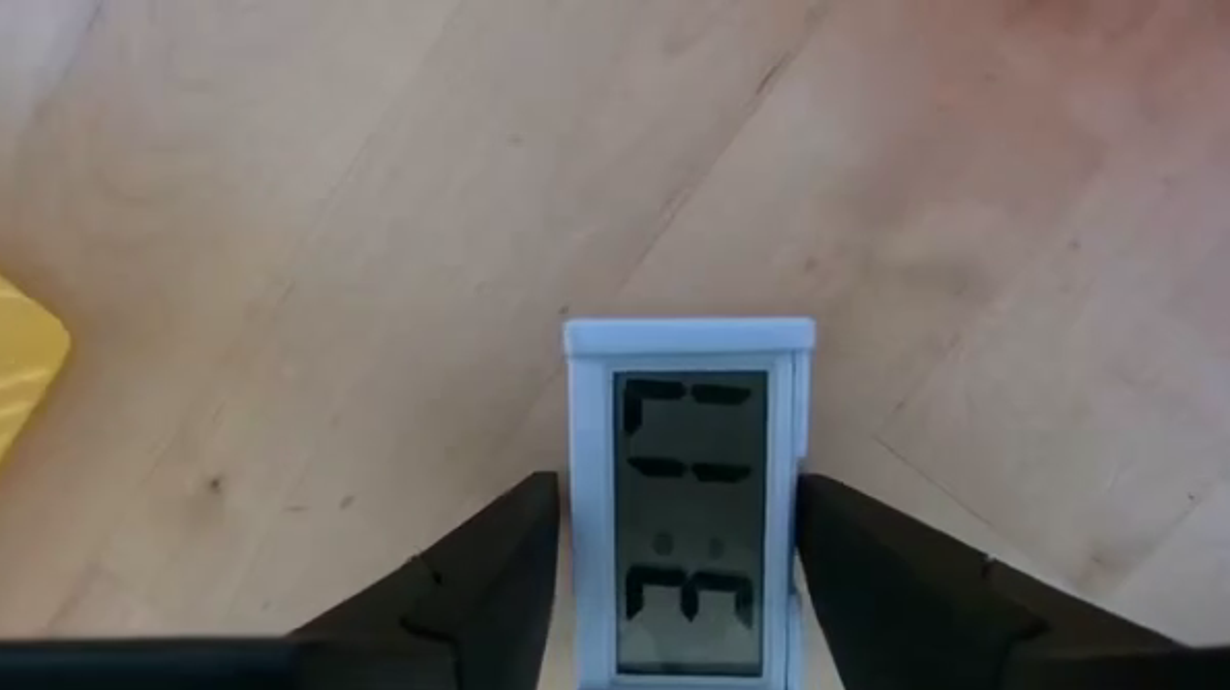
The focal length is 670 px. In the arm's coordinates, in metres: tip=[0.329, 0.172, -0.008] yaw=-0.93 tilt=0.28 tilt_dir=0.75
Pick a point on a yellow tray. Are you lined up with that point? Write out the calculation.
Yellow tray: at (5, 337)
Where the gripper would land: (677, 496)
Gap right in the image ≈ -0.105 m
Gap up in the image ≈ 0.026 m
Image right, in the arm's axes = (cos(yaw), sin(yaw)) = (cos(-0.93), sin(-0.93)) = (0.598, -0.802)
Image up, in the arm's axes = (-sin(yaw), cos(yaw)) = (0.802, 0.598)
Move = gap right × image right + gap up × image up = -0.105 × (0.598, -0.802) + 0.026 × (0.802, 0.598) = (-0.042, 0.100) m
New position = tip + move = (0.329, 0.172) + (-0.042, 0.100) = (0.287, 0.272) m
Length of the move = √((-0.042)² + 0.100²) = 0.108 m
Lined up (within 0.02 m)? 0.108 ≥ 0.02, so no
